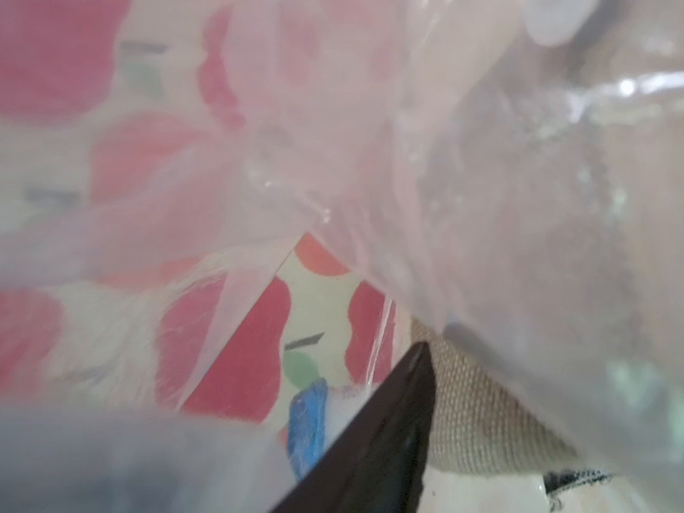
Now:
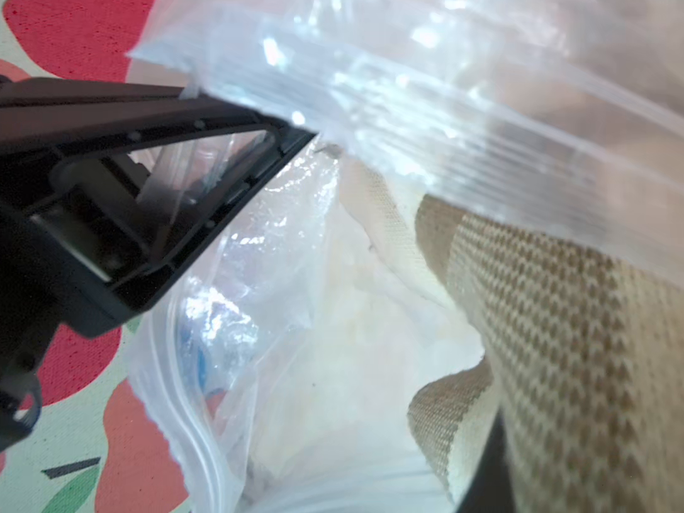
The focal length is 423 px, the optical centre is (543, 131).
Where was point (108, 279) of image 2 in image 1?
moved
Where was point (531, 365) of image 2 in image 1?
moved
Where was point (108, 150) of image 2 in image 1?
moved
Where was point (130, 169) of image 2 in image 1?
moved
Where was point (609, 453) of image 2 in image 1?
moved
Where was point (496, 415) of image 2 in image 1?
moved
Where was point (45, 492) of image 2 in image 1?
out of view
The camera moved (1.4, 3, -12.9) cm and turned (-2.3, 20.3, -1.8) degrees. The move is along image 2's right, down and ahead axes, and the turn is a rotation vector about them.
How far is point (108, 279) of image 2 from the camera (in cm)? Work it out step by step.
Match in image 1: it moved, so can't triangulate
Depth by eye ≈ 11.3 cm
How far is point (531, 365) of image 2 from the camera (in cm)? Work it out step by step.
Match in image 1: it moved, so can't triangulate
Depth by eye ≈ 5.7 cm
